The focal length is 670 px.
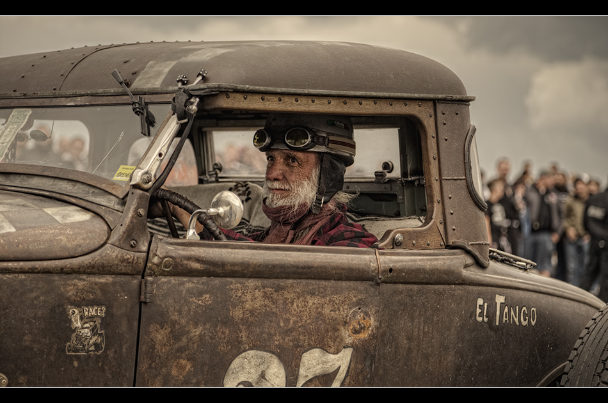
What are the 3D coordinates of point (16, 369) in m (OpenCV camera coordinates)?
(-1.02, 0.60, 2.39)

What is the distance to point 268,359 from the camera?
8.79ft

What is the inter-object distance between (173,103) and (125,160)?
34 centimetres

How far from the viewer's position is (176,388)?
101 inches

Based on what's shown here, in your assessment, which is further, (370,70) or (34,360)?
(370,70)

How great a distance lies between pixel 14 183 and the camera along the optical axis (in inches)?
111

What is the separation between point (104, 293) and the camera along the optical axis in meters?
2.46

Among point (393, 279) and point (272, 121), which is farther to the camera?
point (272, 121)

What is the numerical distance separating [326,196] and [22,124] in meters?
1.50

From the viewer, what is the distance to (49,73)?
315 cm

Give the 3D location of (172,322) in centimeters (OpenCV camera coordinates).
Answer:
(-50, 46, 254)

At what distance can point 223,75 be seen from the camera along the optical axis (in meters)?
2.71

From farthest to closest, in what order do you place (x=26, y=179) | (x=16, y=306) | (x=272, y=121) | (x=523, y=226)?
(x=523, y=226) → (x=272, y=121) → (x=26, y=179) → (x=16, y=306)

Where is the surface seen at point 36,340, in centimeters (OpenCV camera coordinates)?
(-95, 50, 239)

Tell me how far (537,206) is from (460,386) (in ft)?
27.7

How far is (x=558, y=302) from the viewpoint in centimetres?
353

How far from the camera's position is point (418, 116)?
10.0 ft

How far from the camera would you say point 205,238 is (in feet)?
10.8

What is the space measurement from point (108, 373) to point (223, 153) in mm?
2648

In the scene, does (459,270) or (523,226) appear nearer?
(459,270)

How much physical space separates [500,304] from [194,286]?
1516mm

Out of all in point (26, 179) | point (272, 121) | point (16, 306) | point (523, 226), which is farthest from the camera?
point (523, 226)

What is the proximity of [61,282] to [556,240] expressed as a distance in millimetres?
10183
